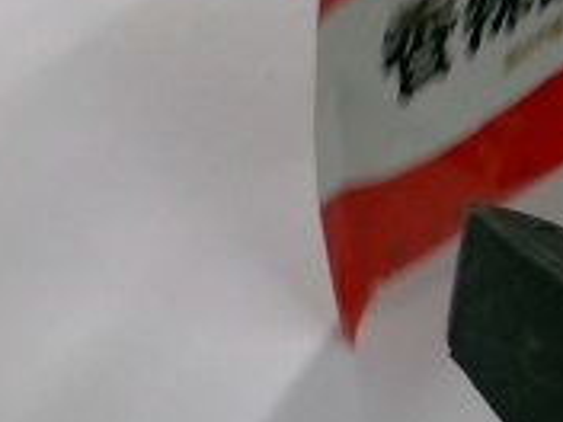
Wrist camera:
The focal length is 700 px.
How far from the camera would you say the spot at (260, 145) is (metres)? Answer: 0.293m.
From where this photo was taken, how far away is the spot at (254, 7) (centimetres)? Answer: 35.7cm.
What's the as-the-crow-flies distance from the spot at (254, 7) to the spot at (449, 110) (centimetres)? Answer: 18.3cm.
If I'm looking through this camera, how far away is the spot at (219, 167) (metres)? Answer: 0.282m.
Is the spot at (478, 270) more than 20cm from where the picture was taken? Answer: No.
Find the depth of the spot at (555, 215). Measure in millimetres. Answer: 280mm.
